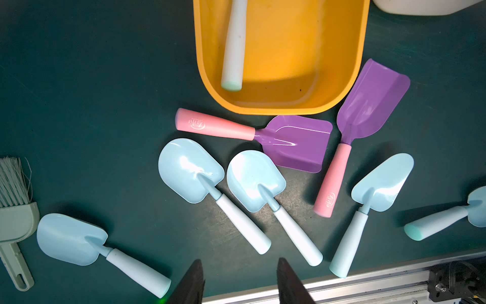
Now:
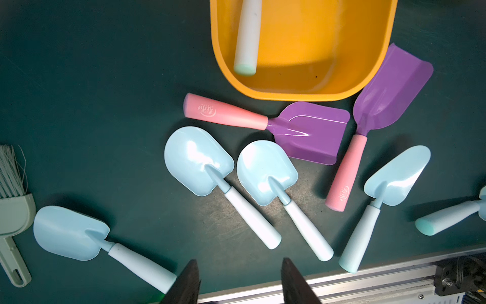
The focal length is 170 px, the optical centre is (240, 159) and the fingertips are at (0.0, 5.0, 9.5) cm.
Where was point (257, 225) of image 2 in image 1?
[247, 231]
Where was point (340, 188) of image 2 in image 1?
[327, 195]
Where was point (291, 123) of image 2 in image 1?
[278, 133]
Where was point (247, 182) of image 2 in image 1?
[237, 189]
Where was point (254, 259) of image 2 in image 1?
[247, 264]
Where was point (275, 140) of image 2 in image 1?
[263, 150]
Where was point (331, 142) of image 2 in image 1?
[316, 151]
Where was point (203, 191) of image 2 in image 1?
[195, 198]
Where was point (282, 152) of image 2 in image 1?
[269, 161]
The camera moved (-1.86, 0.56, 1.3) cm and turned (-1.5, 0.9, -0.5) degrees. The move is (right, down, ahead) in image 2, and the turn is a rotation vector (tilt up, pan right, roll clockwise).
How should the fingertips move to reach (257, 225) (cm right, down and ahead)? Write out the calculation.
Match in image 1: (247, 231)
Lens distortion: small
With the camera's turn undone = (247, 231) rotated by (1.5, -0.9, 0.5) degrees = (244, 226)
Shift in x = 244 - 257 = -13 px
Pixels from centre = 244 - 240 = 4 px
Depth = (focal length * move right - pixels from centre * move ahead) / shift = (170 * (-1.86) - 4 * 1.3) / (-13) = (-316.2 - 5.2) / (-13) = -321.4 / (-13) = 24.7 cm
Right of the camera ≈ 2.4 cm
Down from the camera ≈ 9.0 cm
From the fingertips = (right, down, depth) - fingertips = (2.4, 9.0, 24.7) - (0.0, 5.0, 9.5) = (2.4, 4.0, 15.2) cm
Between the fingers? no
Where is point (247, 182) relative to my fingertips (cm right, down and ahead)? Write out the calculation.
Match in image 1: (237, 189)
Lens distortion: small
With the camera's turn undone = (237, 189) rotated by (1.5, -0.9, 0.5) degrees = (234, 184)
Shift in x = 234 - 247 = -13 px
Pixels from centre = 234 - 240 = -6 px
Depth = (focal length * move right - pixels from centre * move ahead) / shift = (170 * (-1.86) - (-6) * 1.3) / (-13) = (-316.2 - (-7.8)) / (-13) = -308.4 / (-13) = 23.7 cm
Right of the camera ≈ 1.0 cm
Down from the camera ≈ 3.0 cm
From the fingertips = (right, down, depth) - fingertips = (1.0, 3.0, 23.7) - (0.0, 5.0, 9.5) = (1.0, -2.0, 14.2) cm
Between the fingers? no
